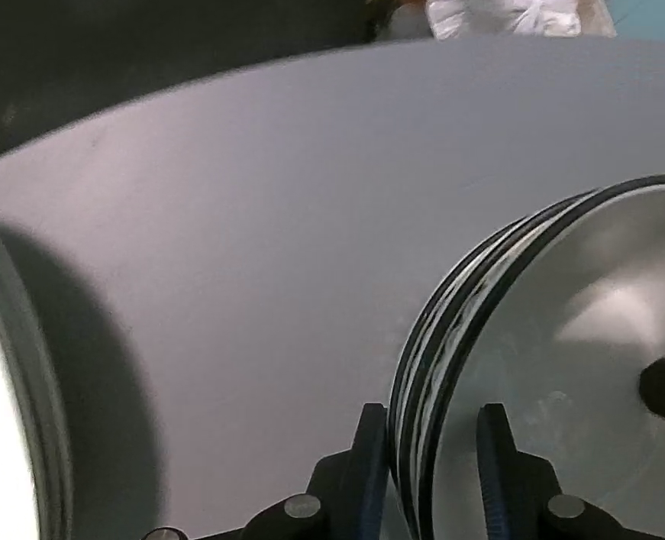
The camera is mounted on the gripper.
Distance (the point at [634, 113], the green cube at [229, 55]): No green cube in this image
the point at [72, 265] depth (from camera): 0.16 meters
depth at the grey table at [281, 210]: 0.16 meters
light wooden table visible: No
